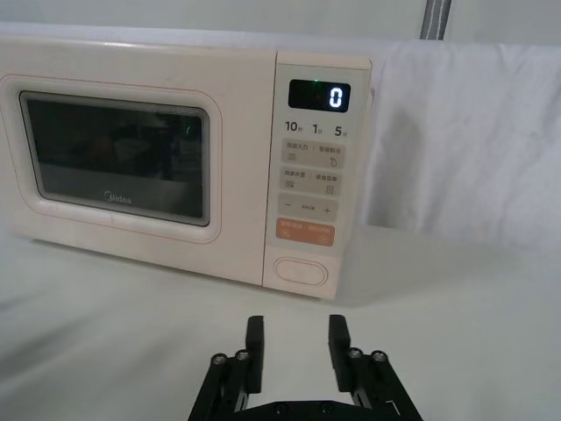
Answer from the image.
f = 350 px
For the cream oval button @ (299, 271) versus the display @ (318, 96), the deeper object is the cream oval button.
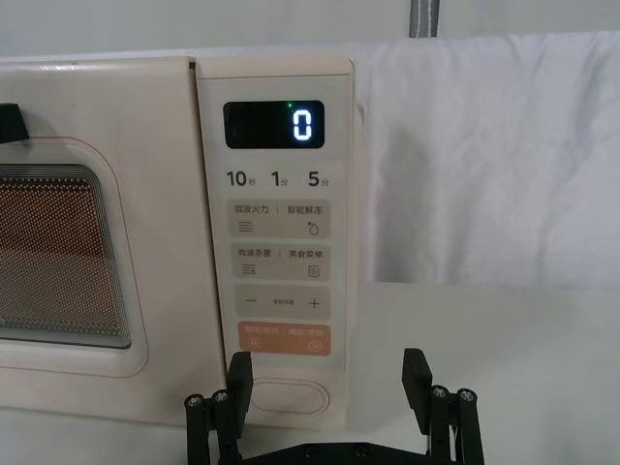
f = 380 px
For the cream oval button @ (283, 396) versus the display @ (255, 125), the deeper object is the cream oval button.
